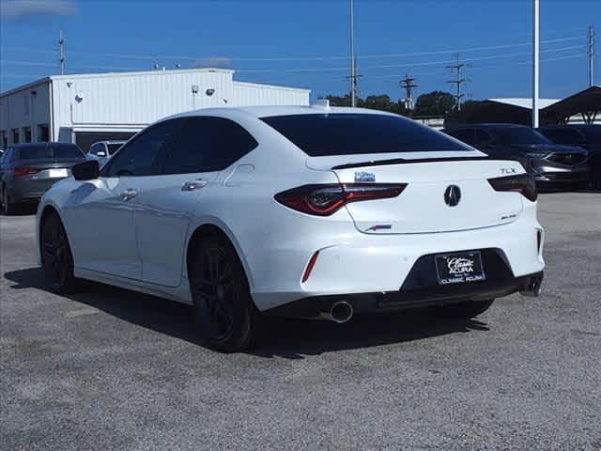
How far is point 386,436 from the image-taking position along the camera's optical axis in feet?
12.4

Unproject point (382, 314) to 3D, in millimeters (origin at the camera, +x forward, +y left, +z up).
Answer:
(6371, -604, -652)

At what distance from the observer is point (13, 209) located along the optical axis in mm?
17578

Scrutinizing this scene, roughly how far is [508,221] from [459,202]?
415 millimetres

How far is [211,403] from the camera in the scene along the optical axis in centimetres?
437

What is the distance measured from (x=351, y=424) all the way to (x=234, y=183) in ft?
6.17

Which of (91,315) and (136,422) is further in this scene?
(91,315)

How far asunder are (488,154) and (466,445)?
2.35m

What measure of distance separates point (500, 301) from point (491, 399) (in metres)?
2.56

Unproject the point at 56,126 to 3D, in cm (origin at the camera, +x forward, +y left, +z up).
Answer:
(4469, 1255, 510)

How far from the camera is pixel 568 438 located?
145 inches

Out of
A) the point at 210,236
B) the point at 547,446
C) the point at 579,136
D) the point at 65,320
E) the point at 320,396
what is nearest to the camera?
the point at 547,446

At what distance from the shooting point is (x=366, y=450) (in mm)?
3609

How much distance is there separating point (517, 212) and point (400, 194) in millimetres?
912

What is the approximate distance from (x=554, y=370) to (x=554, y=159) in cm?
1469

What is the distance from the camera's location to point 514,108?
42438 mm

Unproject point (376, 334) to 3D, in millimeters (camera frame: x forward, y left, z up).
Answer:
(5695, -496, -718)

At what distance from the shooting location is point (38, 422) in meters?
4.18

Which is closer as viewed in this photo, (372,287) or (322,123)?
(372,287)

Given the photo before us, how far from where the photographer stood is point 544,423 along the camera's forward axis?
3.87 metres

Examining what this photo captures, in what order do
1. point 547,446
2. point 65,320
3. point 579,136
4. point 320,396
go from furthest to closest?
point 579,136 → point 65,320 → point 320,396 → point 547,446

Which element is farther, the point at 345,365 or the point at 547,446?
the point at 345,365

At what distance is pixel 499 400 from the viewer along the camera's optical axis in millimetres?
4219
